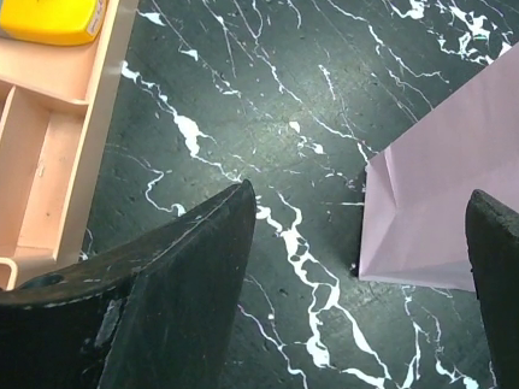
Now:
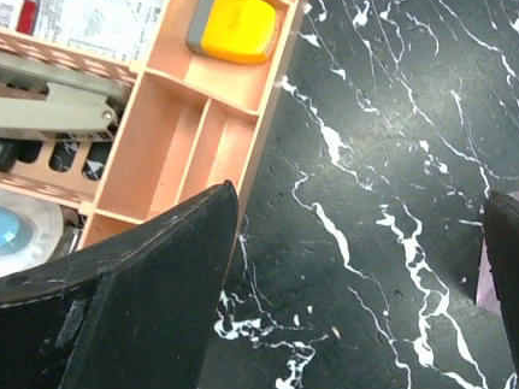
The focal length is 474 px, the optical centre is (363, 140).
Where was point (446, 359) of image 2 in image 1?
[343, 355]
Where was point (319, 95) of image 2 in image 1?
[168, 80]
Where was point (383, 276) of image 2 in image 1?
[264, 276]
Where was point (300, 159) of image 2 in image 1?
[151, 155]
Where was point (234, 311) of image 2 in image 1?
hidden
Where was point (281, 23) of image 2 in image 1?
out of view
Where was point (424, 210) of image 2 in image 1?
[302, 196]
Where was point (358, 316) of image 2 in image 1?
[239, 325]
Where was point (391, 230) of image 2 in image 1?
[268, 223]
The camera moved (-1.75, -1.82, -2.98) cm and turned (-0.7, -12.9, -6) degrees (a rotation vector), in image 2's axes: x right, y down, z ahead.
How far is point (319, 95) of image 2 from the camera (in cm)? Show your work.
Same point in image 1: (168, 80)
Lens distortion: small
Corrected for the turn = (168, 80) rotated by (0.7, 12.9, 6) degrees = (291, 64)
Shift in y = 64 − 95 = -31 px
Pixels from centre = 64 − 140 = -76 px
Depth = (focal length × move down − pixels from centre × move ahead) ÷ shift = (474 × (-1.82) − (-76) × (-2.98)) ÷ (-31) = (-862.68 − 226.48) ÷ (-31) = -1089.16 ÷ (-31) = 35.1 cm
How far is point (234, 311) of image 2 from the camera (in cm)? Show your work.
Same point in image 1: hidden, so can't triangulate
Estimated depth ≈ 32.6 cm
